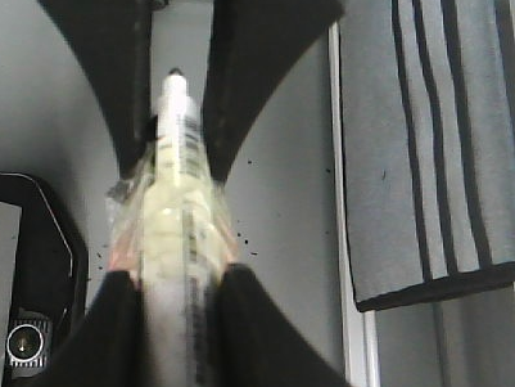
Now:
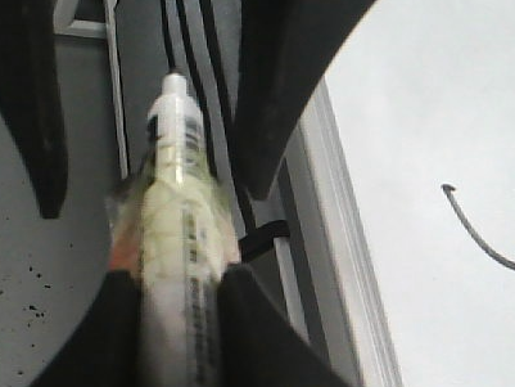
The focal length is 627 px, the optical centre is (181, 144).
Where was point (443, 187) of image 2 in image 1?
out of view
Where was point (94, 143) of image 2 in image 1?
[306, 109]
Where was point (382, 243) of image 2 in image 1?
out of view
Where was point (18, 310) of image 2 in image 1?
hidden
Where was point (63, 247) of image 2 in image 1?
[270, 214]
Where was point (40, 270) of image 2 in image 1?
[247, 235]
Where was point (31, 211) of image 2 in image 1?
[240, 176]
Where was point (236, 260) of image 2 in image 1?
on the gripper
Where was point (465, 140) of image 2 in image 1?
out of view
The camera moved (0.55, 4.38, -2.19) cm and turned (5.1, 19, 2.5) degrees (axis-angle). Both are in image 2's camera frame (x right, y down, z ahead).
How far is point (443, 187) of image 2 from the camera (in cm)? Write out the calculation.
In image 1: out of view, so can't triangulate
Estimated depth: about 30.3 cm
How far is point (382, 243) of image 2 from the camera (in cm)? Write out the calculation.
In image 1: out of view, so can't triangulate
Estimated depth: about 31.3 cm
